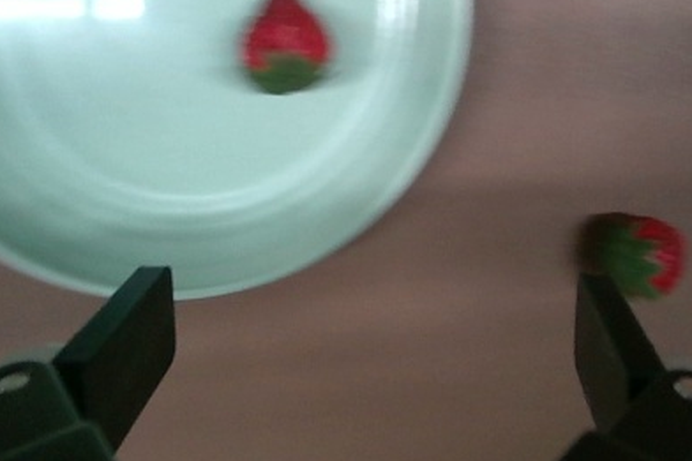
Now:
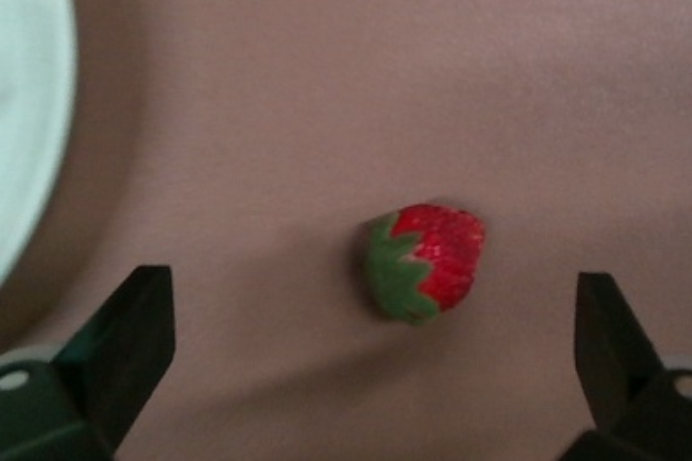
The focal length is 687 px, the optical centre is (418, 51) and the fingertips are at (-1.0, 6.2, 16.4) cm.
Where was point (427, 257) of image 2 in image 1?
[662, 261]
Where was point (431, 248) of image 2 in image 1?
[664, 255]
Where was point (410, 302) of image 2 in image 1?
[639, 287]
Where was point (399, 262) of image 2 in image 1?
[641, 259]
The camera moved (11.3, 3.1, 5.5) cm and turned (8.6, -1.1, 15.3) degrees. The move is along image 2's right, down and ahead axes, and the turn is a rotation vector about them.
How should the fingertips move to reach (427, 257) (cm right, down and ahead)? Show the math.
In image 1: (662, 261)
Lens distortion: small
Corrected for the turn = (662, 261) rotated by (-8.6, 1.1, -15.3) degrees = (754, 301)
Shift in x = 754 − 427 = 327 px
Pixels from centre = 754 − 418 = 336 px
Depth = (focal length × move right − pixels from centre × move ahead) ÷ shift = (687 × 11.3 − 336 × 5.5) ÷ 327 = (7763.1 − 1848) ÷ 327 = 5915.1 ÷ 327 = 18.1 cm
Right of the camera = (x − centre x) × depth ÷ focal length = (427 − 418) × 18.1 ÷ 687 = 0.2 cm
Down from the camera = (y − centre y) × depth ÷ focal length = (257 − 51) × 18.1 ÷ 687 = 5.4 cm
Offset = (right, down, depth) − fingertips = (0.2, 5.4, 18.1) − (-1.0, 6.2, 16.4) = (1.2, -0.8, 1.7) cm
Is that point where the fingertips would close? no
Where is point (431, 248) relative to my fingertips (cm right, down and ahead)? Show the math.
In image 1: (664, 255)
Lens distortion: small
Corrected for the turn = (664, 255) rotated by (-8.6, 1.1, -15.3) degrees = (754, 294)
Shift in x = 754 − 431 = 323 px
Pixels from centre = 754 − 418 = 336 px
Depth = (focal length × move right − pixels from centre × move ahead) ÷ shift = (687 × 11.3 − 336 × 5.5) ÷ 323 = (7763.1 − 1848) ÷ 323 = 5915.1 ÷ 323 = 18.3 cm
Right of the camera = (x − centre x) × depth ÷ focal length = (431 − 418) × 18.3 ÷ 687 = 0.3 cm
Down from the camera = (y − centre y) × depth ÷ focal length = (248 − 51) × 18.3 ÷ 687 = 5.2 cm
Offset = (right, down, depth) − fingertips = (0.3, 5.2, 18.3) − (-1.0, 6.2, 16.4) = (1.3, -1.0, 1.9) cm
Is that point where the fingertips would close? no
